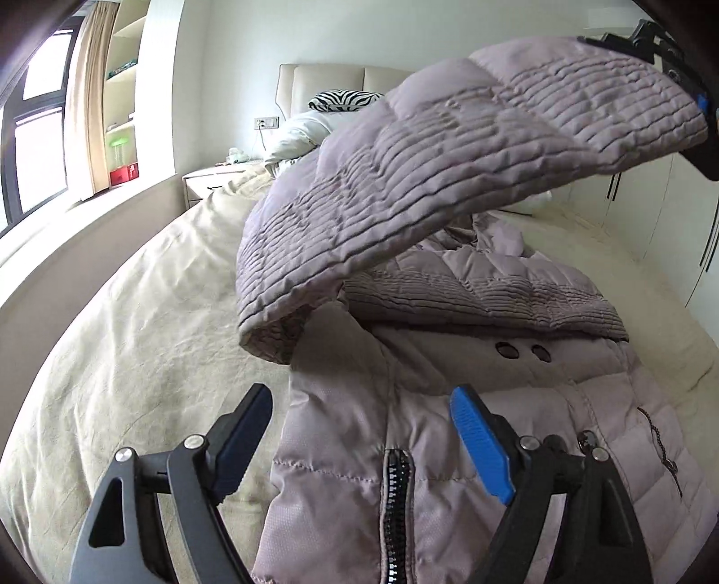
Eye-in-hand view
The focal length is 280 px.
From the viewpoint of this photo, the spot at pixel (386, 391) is 19 centimetres away.
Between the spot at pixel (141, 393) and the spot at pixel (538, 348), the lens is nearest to the spot at pixel (141, 393).
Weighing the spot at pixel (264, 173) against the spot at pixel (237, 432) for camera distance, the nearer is the spot at pixel (237, 432).
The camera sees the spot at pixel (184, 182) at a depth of 130 centimetres.
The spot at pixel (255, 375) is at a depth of 21 centimetres.
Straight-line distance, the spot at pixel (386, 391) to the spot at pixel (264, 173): 99 centimetres.
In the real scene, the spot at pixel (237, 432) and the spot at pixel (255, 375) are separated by 15 centimetres, point to point.
